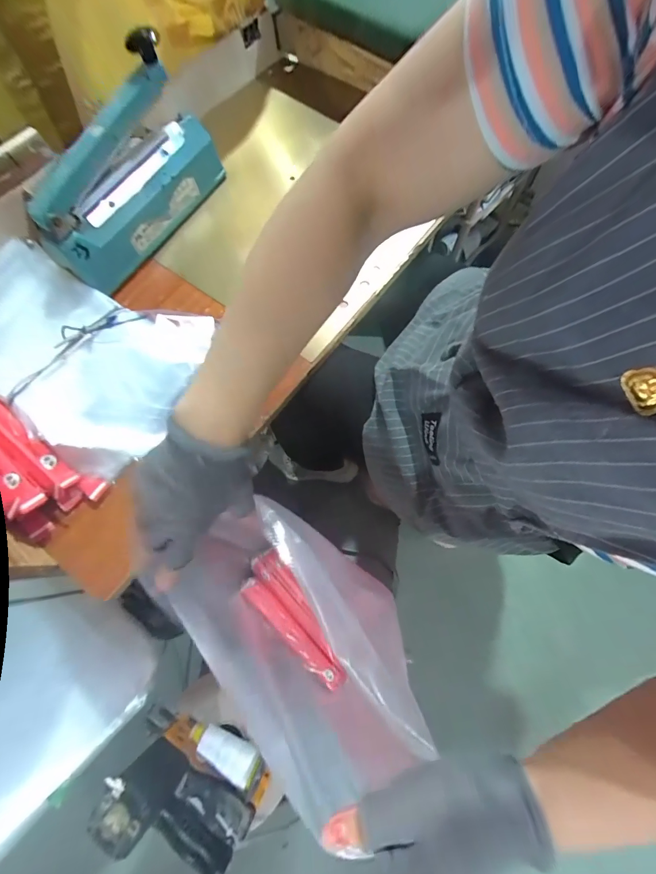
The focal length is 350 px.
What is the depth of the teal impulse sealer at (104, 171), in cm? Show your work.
Endpoints: (158, 43), (38, 240)
True size ≈ 33.0 cm
Size in pixels = √((158 - 38)² + (240 - 43)²) = 231 px
Depth = focal length · true size / size in pixels = 350 · 33.0 / 231 = 50.0 cm
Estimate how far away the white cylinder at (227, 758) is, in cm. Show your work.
Endpoints: (195, 726), (259, 779)
True size ≈ 12.7 cm
Size in pixels = √((259 - 195)² + (779 - 726)²) = 83 px
Depth = focal length · true size / size in pixels = 350 · 12.7 / 83 = 53.6 cm
